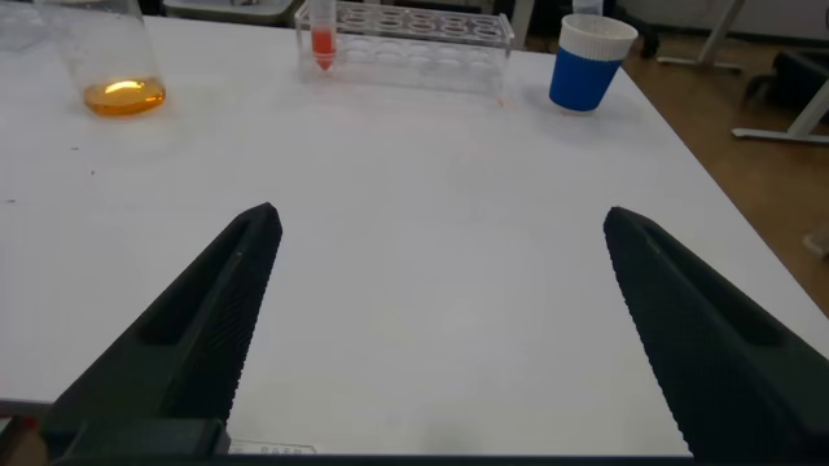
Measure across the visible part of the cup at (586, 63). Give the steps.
True span: about 6.3 cm
Opposite edges: (557, 58), (616, 69)
Span in the image = sqrt((616 - 557)^2 + (69 - 58)^2) = 60 px
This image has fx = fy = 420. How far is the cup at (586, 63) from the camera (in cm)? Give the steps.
Depth = focal length * true span / span in the image = 420 * 6.3 / 60 = 44.1 cm
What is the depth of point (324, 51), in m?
0.48
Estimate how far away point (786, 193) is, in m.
1.71
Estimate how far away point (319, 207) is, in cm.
33.7
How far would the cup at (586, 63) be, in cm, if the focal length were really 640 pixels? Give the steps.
Depth = focal length * true span / span in the image = 640 * 6.3 / 60 = 67.2 cm
